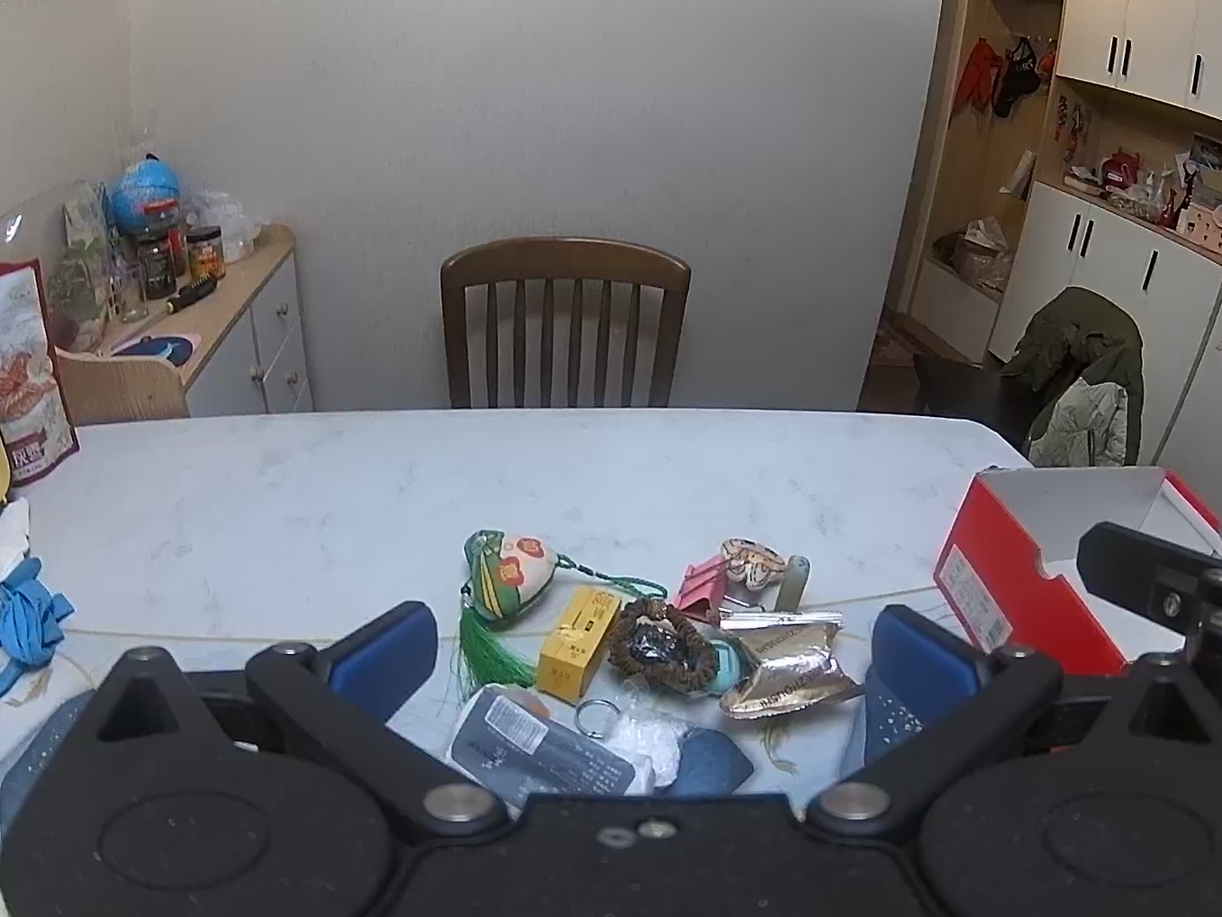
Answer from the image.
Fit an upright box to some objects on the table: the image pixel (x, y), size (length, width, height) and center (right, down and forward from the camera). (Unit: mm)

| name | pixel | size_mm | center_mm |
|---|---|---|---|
| yellow small box | [567, 663] | [76, 34, 32] | [-21, 123, 430] |
| brown hair scrunchie | [683, 678] | [70, 55, 36] | [35, 129, 426] |
| gold foil packet | [792, 661] | [86, 70, 43] | [113, 138, 415] |

